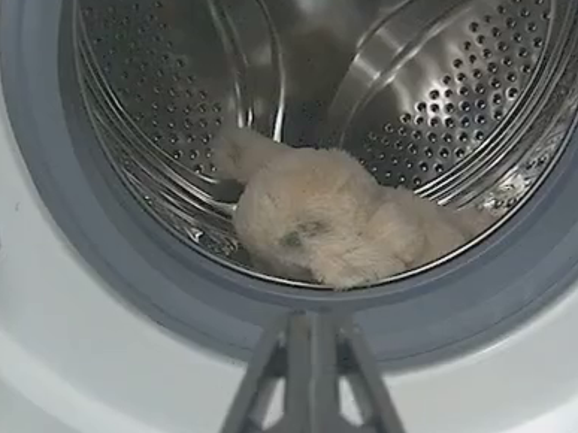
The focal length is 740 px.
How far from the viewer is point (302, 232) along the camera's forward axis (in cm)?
49.6

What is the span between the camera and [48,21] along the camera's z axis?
1.175ft

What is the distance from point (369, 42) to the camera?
0.696 metres

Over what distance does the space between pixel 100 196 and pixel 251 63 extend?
10.86 inches

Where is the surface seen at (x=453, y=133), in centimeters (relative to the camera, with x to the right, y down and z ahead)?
(15.0, -7.5, 67.6)

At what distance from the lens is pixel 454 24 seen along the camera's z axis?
68.5cm

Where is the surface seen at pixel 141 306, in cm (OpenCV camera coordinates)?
(-8.5, 5.3, 42.1)

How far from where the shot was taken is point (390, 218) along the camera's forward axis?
0.537 metres

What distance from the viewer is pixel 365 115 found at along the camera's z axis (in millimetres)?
699

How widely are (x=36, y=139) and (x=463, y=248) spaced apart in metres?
0.276

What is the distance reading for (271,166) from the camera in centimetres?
57.7

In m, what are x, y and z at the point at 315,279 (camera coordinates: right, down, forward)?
(0.017, 0.045, 0.499)

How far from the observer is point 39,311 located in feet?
1.391

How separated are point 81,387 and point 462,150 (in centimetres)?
39.9

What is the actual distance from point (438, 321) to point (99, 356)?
0.202 meters

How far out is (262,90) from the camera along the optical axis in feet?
2.133
